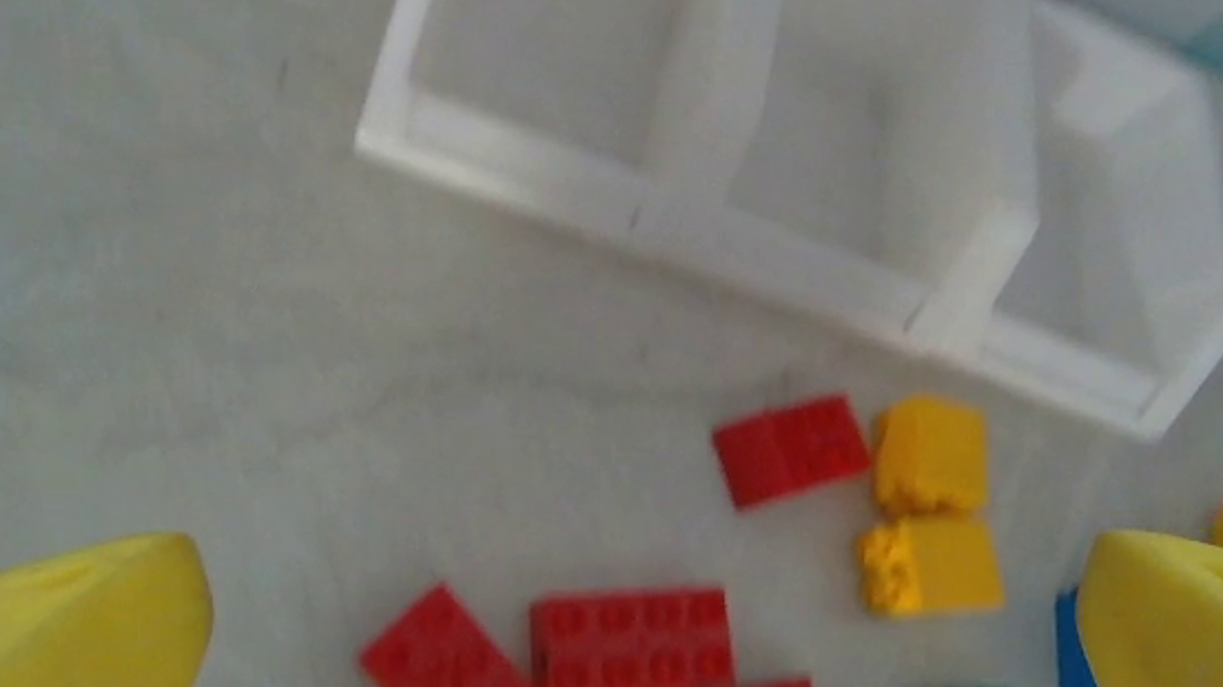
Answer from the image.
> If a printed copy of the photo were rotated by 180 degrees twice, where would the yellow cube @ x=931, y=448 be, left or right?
right
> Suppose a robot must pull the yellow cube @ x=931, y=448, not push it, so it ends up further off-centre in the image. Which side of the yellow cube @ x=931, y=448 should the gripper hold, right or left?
right
